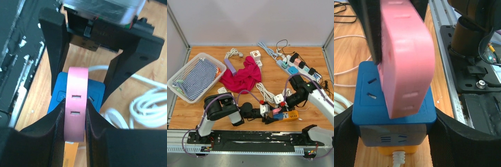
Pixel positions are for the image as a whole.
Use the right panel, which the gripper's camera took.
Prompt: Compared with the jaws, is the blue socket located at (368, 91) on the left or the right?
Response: left

